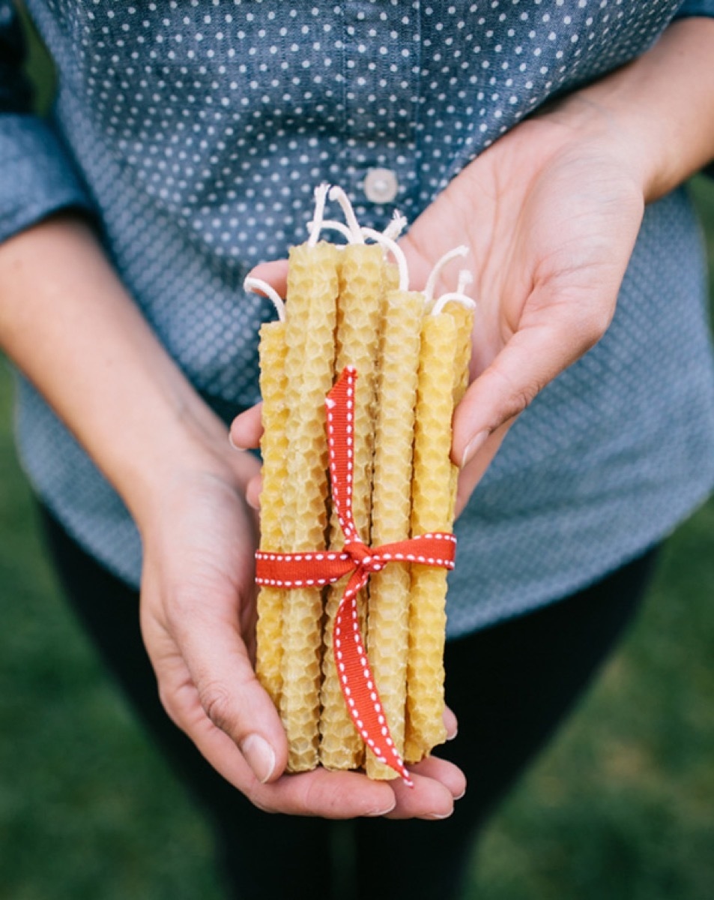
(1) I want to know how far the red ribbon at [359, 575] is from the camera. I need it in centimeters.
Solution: Around 40.4 centimeters.
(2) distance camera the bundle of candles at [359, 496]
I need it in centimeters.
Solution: Around 41.4 centimeters.
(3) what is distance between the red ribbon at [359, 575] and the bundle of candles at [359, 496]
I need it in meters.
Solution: Around 0.024 meters.
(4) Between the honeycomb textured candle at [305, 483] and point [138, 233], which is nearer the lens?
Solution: The honeycomb textured candle at [305, 483].
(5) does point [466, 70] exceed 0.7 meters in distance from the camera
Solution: Nope.
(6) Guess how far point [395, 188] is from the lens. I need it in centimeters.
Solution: Around 44.0 centimeters.
